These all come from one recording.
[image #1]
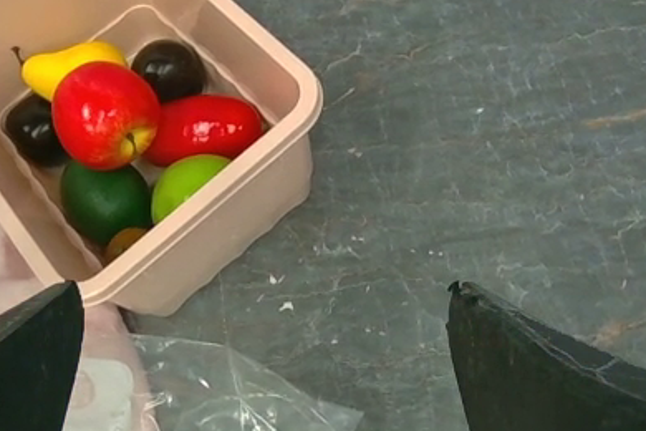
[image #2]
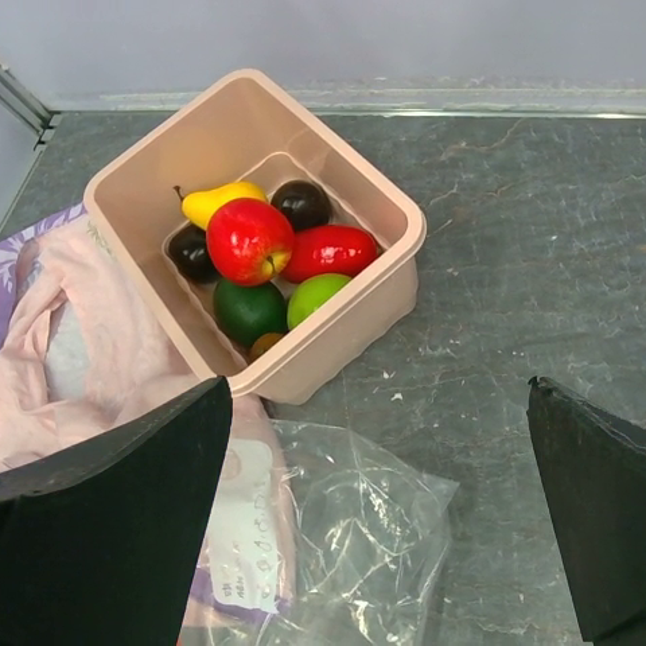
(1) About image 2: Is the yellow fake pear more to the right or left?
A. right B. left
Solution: B
